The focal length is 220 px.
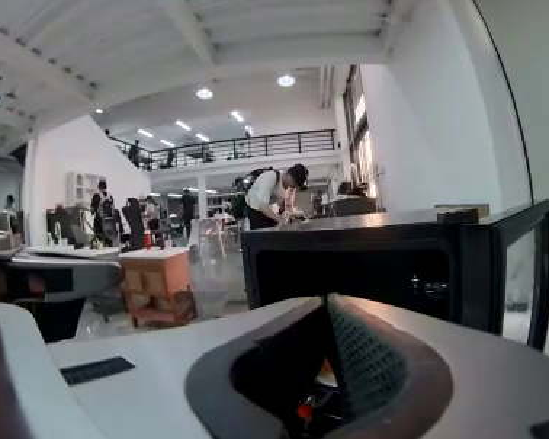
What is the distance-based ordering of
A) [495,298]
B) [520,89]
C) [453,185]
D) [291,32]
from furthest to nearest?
[291,32], [453,185], [520,89], [495,298]

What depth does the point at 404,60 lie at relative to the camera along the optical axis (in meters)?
1.603

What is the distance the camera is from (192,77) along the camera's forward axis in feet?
7.562

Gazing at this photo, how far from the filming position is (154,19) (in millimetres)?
1562

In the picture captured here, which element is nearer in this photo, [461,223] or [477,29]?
[461,223]

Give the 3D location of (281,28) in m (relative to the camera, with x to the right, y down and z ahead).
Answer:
(-0.030, -2.058, 1.883)

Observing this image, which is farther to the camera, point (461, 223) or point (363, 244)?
point (363, 244)

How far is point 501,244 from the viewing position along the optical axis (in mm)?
150

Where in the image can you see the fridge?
[365,265]

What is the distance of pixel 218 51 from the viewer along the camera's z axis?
7.037 feet

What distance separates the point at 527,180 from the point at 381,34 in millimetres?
2298

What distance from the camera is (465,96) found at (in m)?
0.902

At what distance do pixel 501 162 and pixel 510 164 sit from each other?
6.6cm

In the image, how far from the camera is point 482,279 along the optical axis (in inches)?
6.66

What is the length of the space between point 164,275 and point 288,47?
2765mm

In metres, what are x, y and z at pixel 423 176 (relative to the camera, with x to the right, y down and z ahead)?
(1.353, -0.368, 1.684)

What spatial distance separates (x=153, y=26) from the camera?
1.654 m

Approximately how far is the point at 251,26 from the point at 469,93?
2206 mm
